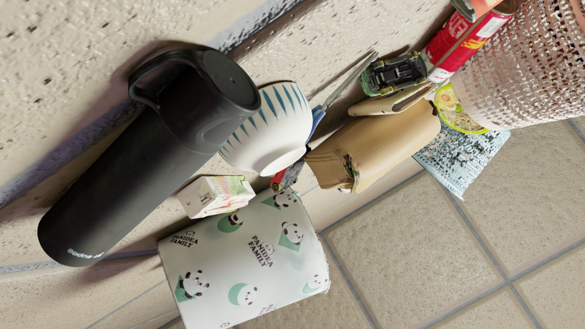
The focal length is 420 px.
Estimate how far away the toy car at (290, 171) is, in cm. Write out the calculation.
Edge pixels: (271, 188), (310, 149)
Real span ≈ 9.3 cm
Apparent span = √((310 − 271)² + (188 − 149)²) = 55 px
Distance from the camera = focal length × real span / apparent span = 420 × 9.3 / 55 = 71.0 cm
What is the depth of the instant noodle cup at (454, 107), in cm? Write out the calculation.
Edge pixels: (438, 88), (478, 134)
Real span ≈ 10.8 cm
Apparent span = √((478 − 438)² + (134 − 88)²) = 61 px
Distance from the camera = focal length × real span / apparent span = 420 × 10.8 / 61 = 74.4 cm
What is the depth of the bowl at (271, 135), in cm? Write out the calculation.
Edge pixels: (295, 83), (238, 169)
Real span ≈ 11.4 cm
Apparent span = √((295 − 238)² + (169 − 83)²) = 103 px
Distance from the camera = focal length × real span / apparent span = 420 × 11.4 / 103 = 46.5 cm
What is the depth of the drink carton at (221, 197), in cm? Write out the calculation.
Edge pixels: (179, 201), (251, 187)
Real span ≈ 10.7 cm
Apparent span = √((251 − 179)² + (201 − 187)²) = 73 px
Distance from the camera = focal length × real span / apparent span = 420 × 10.7 / 73 = 61.6 cm
